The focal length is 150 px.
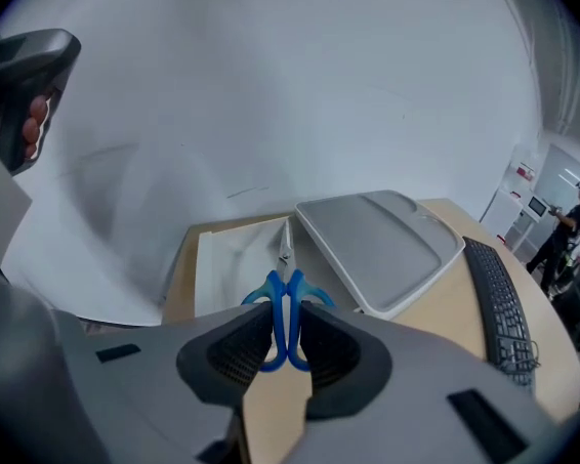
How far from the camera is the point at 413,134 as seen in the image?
31.1 cm

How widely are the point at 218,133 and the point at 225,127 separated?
1.7 centimetres

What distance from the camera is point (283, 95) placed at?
222mm

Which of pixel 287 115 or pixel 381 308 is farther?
pixel 287 115

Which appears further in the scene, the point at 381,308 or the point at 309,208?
the point at 309,208

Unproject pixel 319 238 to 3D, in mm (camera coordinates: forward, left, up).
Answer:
(192, -37, -8)

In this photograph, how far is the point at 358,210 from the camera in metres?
0.245

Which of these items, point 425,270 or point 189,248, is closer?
point 425,270

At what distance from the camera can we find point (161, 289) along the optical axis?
43.4 cm

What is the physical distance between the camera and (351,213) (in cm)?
23.8

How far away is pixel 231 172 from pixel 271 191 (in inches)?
3.73

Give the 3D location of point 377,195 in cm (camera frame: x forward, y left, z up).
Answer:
(29.1, -18.2, 7.5)

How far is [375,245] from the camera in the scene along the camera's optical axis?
0.606ft

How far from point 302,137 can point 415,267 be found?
291 millimetres

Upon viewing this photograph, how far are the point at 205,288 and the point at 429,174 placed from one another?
68.8 centimetres

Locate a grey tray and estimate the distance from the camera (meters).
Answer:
(377, 248), 0.180 meters

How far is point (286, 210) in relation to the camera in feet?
1.243

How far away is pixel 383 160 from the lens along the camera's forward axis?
0.347 meters
